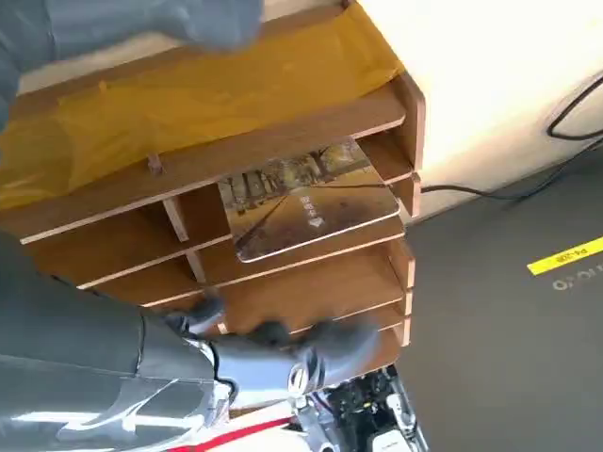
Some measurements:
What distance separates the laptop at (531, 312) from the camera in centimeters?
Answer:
36.7 centimeters
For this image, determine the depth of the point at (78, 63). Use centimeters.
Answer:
17.8 centimeters
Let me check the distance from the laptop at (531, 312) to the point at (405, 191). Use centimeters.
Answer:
24.3 centimeters
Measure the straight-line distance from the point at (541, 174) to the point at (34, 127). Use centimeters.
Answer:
48.0 centimeters
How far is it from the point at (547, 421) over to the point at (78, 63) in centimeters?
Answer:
38.1 centimeters
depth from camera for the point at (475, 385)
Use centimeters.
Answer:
34.4 centimeters
